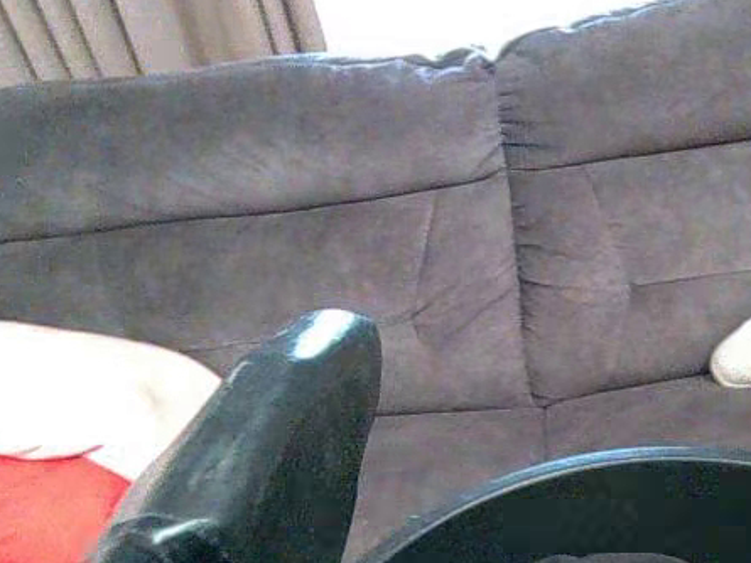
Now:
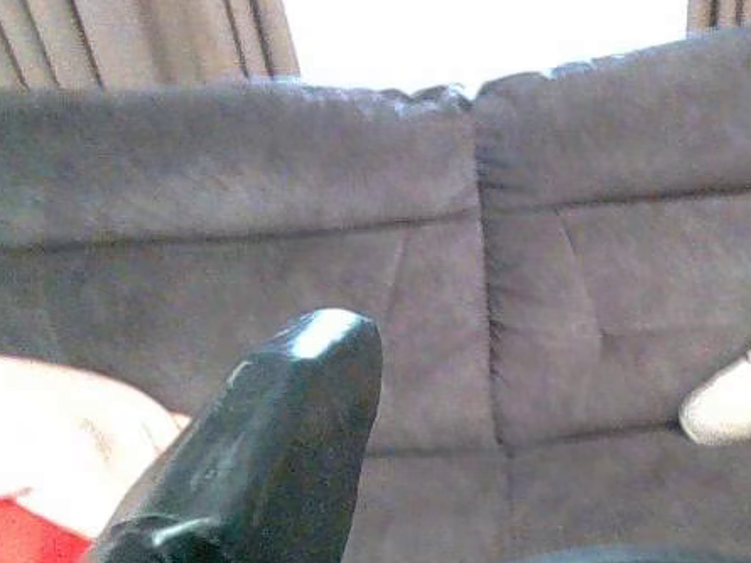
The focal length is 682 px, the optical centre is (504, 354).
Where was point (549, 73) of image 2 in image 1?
[569, 28]
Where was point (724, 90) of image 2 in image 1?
[746, 34]
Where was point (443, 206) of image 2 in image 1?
[470, 168]
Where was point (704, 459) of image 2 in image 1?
[734, 403]
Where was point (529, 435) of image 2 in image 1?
[561, 387]
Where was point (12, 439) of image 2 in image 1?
[81, 403]
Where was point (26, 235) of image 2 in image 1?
[81, 217]
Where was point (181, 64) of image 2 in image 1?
[213, 46]
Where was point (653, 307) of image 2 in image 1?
[680, 256]
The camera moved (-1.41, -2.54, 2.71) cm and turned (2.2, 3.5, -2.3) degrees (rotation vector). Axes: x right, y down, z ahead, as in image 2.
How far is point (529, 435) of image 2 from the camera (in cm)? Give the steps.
Same point in image 1: (561, 387)
Lens distortion: small
Without the rotation = (561, 387) rotated by (-2.2, -3.5, 2.3) degrees = (517, 415)
Shift in y = 415 - 435 = -20 px
Pixels from centre = 415 - 354 = 61 px
Depth = (focal length * move down - pixels from centre * move ahead) / shift = (682 * (-2.54) - 61 * 2.71) / (-20) = (-1732.28 - 165.31) / (-20) = -1897.59 / (-20) = 94.9 cm
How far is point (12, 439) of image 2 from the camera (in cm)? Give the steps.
Same point in image 1: (81, 403)
Lens distortion: small
Without the rotation = (81, 403) rotated by (-2.2, -3.5, 2.3) degrees = (17, 413)
Shift in y = 413 - 439 = -26 px
Pixels from centre = 413 - 354 = 59 px
Depth = (focal length * move down - pixels from centre * move ahead) / shift = (682 * (-2.54) - 59 * 2.71) / (-26) = (-1732.28 - 159.89) / (-26) = -1892.17 / (-26) = 72.8 cm
